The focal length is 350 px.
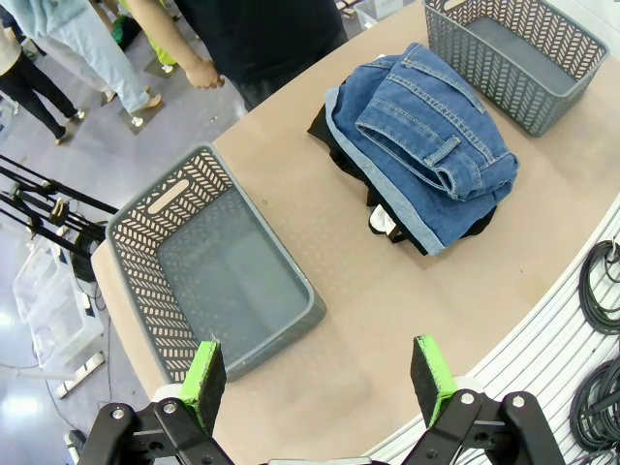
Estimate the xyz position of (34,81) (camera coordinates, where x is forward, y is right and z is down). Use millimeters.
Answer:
(1843, -2033, -1132)

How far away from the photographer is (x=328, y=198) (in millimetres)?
555

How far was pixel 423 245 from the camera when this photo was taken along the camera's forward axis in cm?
42.7

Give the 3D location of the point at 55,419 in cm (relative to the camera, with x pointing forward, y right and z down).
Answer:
(151.5, -154.1, 113.6)

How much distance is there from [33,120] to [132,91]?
6.370ft

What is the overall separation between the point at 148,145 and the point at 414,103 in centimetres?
194.5

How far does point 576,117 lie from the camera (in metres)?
0.483

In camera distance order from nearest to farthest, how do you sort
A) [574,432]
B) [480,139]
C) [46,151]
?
1. [480,139]
2. [574,432]
3. [46,151]

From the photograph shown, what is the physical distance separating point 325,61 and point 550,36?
0.470m

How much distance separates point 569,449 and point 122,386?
1.815 metres

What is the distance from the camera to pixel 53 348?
1.624 m

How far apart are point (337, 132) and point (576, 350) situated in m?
0.583

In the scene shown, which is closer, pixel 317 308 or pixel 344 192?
pixel 317 308

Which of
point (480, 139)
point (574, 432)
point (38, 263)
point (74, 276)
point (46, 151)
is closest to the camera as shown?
point (480, 139)

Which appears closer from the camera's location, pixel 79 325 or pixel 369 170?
pixel 369 170

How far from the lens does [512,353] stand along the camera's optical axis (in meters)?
0.526

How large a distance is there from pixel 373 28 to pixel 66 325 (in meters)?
2.090

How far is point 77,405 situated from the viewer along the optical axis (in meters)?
1.510

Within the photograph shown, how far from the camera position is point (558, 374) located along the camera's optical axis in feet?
1.597

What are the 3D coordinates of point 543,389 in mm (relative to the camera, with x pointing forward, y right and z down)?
(486, 427, 282)

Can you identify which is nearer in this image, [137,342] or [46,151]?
[137,342]

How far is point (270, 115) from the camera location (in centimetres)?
64.1

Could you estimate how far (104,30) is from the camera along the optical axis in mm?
1398
